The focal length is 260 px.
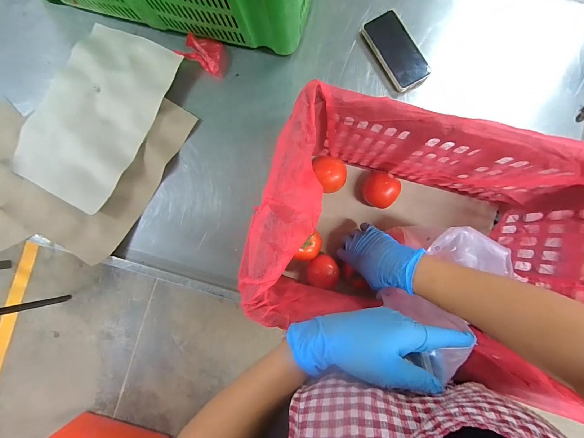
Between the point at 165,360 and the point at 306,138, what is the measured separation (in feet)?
4.81

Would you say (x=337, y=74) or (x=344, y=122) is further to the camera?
(x=337, y=74)

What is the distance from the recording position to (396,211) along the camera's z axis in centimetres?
50.0

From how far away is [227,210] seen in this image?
0.54m

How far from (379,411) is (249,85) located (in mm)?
574

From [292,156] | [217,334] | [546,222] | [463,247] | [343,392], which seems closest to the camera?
[343,392]

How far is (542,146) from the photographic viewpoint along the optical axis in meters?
0.29

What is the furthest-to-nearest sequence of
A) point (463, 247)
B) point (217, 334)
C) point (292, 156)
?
point (217, 334)
point (463, 247)
point (292, 156)

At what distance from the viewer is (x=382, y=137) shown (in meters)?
0.37

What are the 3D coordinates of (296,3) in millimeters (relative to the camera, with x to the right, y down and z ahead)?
(7, -351, 426)

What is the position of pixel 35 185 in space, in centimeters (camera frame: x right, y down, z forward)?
(-51.8, -6.8, 52.8)

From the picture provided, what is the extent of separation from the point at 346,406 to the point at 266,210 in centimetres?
19.6

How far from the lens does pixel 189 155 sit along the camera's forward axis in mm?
543

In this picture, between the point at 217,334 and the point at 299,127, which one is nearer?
the point at 299,127

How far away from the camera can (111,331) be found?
133.6 cm

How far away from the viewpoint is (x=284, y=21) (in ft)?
1.46

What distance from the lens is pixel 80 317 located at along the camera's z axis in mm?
1328

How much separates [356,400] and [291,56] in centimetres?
60.0

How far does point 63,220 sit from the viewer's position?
52.4 cm

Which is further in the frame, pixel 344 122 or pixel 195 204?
pixel 195 204

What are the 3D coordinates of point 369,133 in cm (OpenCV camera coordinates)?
(10.8, -11.9, 36.3)

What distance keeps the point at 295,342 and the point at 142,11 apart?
2.086ft

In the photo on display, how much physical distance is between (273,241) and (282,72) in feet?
1.37
